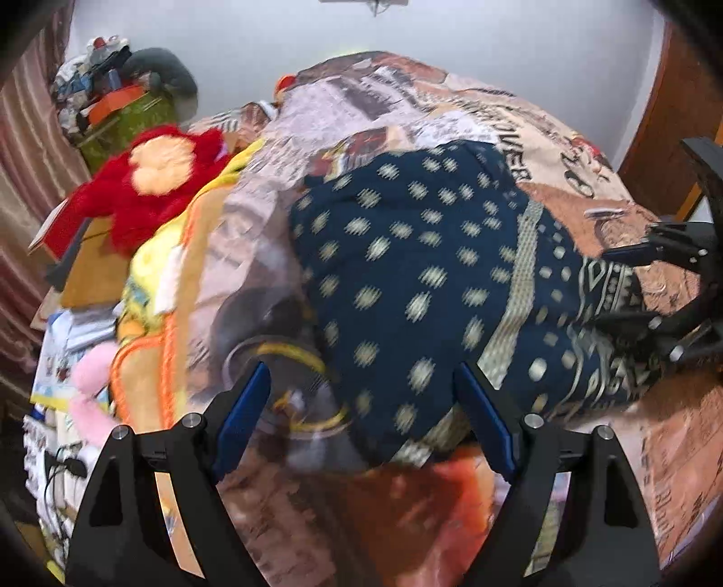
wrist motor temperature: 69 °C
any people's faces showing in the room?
No, there's no person's face in view.

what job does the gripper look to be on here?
Handling or folding cloth

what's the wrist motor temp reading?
69 °C

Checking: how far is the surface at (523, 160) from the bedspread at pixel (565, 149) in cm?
About 12.5 cm apart.

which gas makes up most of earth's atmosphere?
Nitrogen

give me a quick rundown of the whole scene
A dark blue patterned cloth lies on a printed bedspread, with black gripper jaws in front of it and another black device at the right edge. On the left there's a fluffy red toy, some yellow fabric and a cluttered pile of things. Behind are a plain pale wall, a curtain on the left and a brown door on the right.

